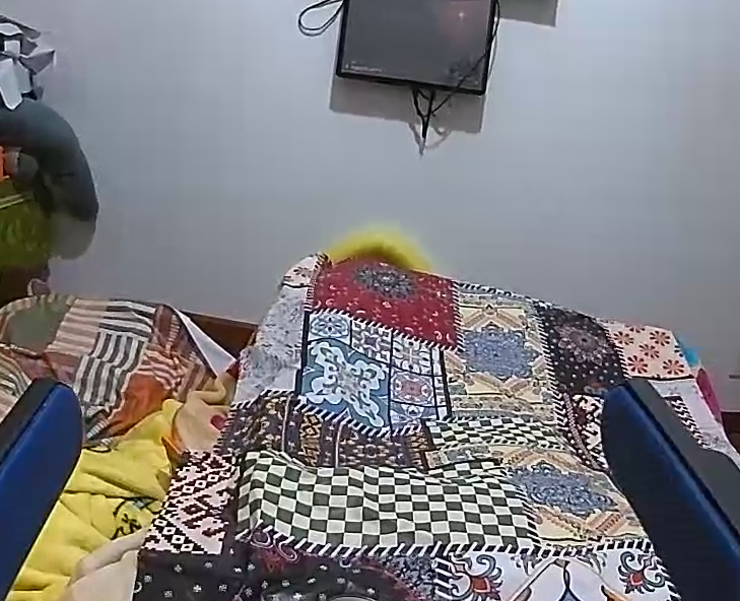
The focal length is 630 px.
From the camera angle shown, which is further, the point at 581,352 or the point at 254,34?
the point at 254,34

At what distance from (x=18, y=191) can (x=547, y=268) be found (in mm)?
1545

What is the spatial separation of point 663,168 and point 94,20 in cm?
175.8

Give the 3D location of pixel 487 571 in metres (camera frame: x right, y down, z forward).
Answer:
(0.096, 0.222, 0.470)

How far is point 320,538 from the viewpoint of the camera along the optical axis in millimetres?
503

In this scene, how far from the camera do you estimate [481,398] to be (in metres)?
0.889

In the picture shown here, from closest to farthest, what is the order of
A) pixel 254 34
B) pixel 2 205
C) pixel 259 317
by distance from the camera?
1. pixel 2 205
2. pixel 254 34
3. pixel 259 317

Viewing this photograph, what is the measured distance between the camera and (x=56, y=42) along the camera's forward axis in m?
1.630

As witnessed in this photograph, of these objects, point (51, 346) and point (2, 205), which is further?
point (2, 205)

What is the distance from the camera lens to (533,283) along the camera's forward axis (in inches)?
70.92

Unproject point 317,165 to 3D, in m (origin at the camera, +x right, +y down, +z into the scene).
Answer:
(-0.148, -0.377, 1.725)

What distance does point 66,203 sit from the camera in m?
1.709

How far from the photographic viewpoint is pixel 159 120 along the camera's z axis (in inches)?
66.95

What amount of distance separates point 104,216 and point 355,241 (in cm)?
78.9

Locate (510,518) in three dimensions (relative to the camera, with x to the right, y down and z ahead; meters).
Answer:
(0.126, 0.200, 0.534)

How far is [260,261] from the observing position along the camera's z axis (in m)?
1.830

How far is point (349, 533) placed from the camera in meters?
0.512

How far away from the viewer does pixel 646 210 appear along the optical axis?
170.5 centimetres

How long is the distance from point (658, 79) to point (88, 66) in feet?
5.565

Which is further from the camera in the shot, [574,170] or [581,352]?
[574,170]

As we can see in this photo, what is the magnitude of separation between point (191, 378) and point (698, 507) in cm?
112.2

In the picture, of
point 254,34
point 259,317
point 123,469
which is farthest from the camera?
point 259,317

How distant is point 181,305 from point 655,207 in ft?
4.823
